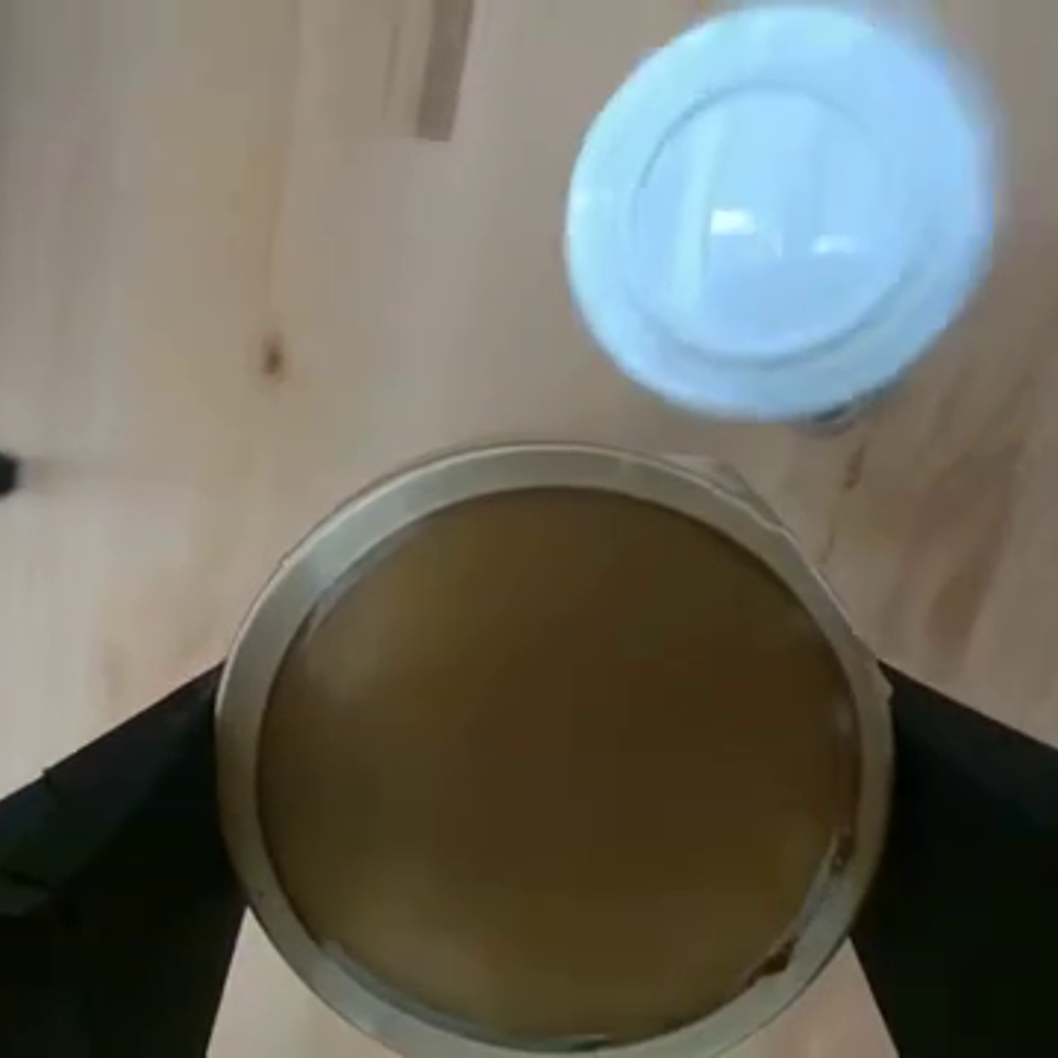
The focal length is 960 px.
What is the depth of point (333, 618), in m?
0.085
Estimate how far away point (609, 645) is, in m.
0.083
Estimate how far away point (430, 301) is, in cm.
23.2
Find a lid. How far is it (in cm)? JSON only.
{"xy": [777, 210], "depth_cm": 10.4}
